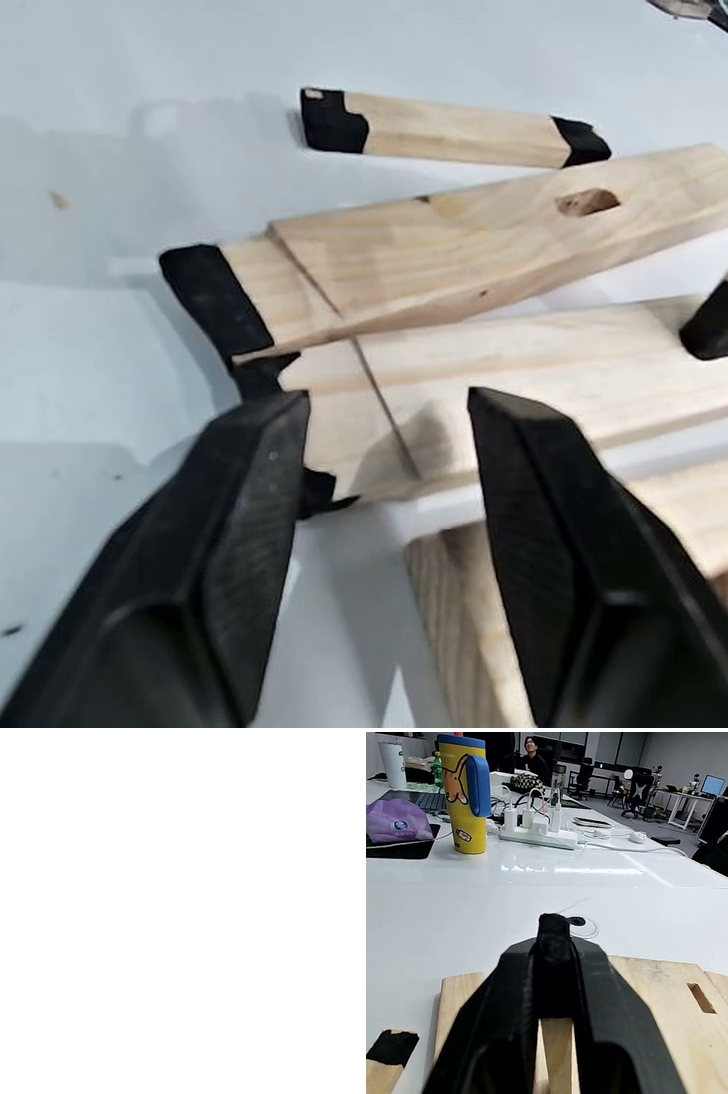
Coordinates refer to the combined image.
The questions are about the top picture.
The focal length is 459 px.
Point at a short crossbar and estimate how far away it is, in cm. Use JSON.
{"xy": [448, 129], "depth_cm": 20.8}
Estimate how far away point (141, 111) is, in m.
0.19
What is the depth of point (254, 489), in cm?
6.7
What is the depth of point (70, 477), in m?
0.10
